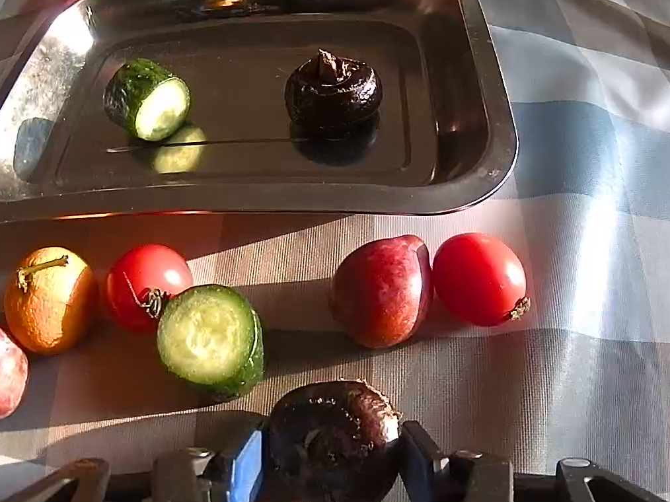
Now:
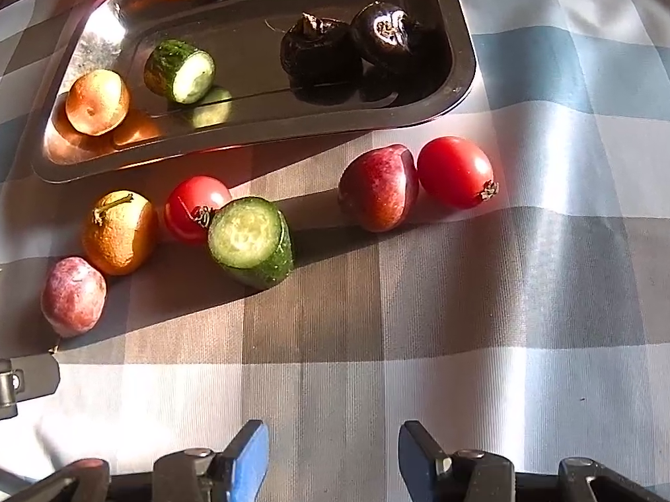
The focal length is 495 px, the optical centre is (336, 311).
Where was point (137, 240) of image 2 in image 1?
[69, 318]
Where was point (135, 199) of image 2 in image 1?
[71, 262]
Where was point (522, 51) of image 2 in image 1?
[558, 129]
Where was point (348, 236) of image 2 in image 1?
[336, 346]
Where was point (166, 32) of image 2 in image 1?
[139, 49]
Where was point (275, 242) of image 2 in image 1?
[244, 352]
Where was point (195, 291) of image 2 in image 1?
[136, 390]
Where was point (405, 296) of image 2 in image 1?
hidden
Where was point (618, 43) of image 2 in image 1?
[657, 132]
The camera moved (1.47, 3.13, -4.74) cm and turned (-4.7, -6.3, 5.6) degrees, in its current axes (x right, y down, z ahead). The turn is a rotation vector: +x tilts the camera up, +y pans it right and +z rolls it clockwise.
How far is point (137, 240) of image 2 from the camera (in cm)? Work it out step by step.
In image 1: (69, 318)
Lens distortion: too large to triangulate
Estimated depth ≈ 22.3 cm
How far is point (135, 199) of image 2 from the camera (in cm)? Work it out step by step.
In image 1: (71, 262)
Lens distortion: too large to triangulate
Estimated depth ≈ 22.4 cm
